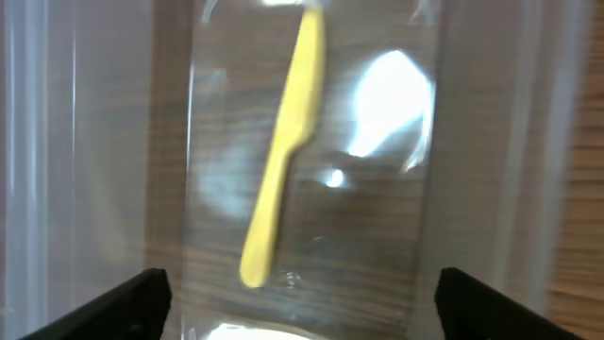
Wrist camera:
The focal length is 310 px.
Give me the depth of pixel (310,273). The depth of pixel (310,273) is 20.4 cm.
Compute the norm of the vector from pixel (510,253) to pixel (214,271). Taking depth into account, pixel (510,253) and pixel (214,271) are 19.2 cm apart.
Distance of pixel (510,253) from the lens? Pixel (510,253) has a depth from the camera of 18.6 cm.
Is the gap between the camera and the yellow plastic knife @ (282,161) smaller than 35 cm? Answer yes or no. Yes.
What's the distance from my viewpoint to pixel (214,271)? The camera is separated from pixel (214,271) by 21.6 cm.
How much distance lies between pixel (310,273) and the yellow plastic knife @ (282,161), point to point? The straight-line distance between pixel (310,273) and the yellow plastic knife @ (282,161) is 7.7 cm.
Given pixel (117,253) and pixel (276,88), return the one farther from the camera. Of the two, pixel (117,253) and pixel (276,88), the farther is pixel (117,253).
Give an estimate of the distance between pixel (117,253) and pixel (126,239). distance from pixel (117,253) to pixel (126,239) is roughly 1.4 cm
